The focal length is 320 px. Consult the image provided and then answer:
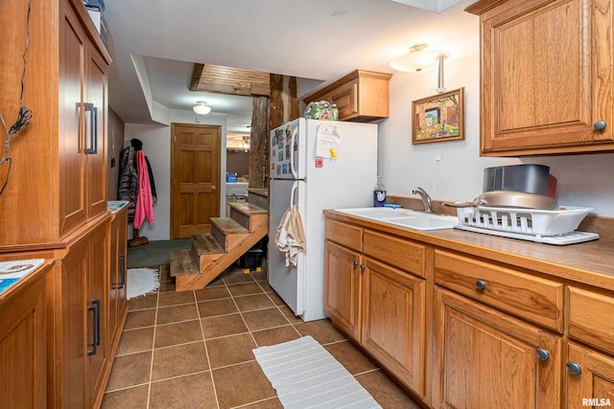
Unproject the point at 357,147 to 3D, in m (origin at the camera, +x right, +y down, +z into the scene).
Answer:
(0.42, -0.47, 2.69)

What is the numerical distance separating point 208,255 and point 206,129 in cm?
333

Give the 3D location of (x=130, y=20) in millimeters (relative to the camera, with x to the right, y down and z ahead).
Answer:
(-1028, -1076, 1877)

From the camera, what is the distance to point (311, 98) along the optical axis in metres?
3.51

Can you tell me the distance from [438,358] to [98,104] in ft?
6.52

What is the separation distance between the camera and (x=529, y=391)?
1.06 m

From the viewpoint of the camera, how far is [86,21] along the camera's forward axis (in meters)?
1.23

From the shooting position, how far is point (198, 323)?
99.1 inches

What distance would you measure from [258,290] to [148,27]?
2.41 meters

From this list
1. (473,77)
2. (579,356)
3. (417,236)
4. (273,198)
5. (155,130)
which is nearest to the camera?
(579,356)

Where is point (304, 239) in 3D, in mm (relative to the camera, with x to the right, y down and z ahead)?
(-19, 280, 2539)

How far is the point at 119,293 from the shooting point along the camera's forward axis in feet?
7.32

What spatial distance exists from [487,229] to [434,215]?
719 millimetres

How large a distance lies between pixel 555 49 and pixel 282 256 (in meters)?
2.32

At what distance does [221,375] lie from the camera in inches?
72.7

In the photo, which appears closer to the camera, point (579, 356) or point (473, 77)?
point (579, 356)

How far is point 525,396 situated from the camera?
1.07 metres

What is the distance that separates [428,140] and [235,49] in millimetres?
1538

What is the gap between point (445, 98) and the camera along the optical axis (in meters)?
2.18

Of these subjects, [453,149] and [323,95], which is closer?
[453,149]

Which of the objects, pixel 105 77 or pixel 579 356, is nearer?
pixel 579 356

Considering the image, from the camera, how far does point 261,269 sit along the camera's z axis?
402cm

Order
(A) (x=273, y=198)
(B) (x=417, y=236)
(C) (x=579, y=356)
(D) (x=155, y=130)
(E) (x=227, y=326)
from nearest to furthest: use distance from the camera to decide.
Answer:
(C) (x=579, y=356) → (B) (x=417, y=236) → (E) (x=227, y=326) → (A) (x=273, y=198) → (D) (x=155, y=130)
